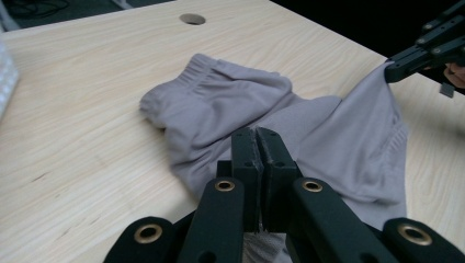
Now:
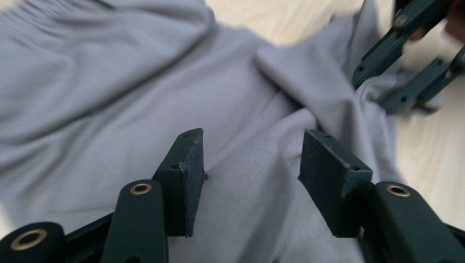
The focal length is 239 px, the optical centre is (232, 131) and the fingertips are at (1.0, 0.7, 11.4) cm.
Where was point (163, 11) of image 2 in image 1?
[262, 81]
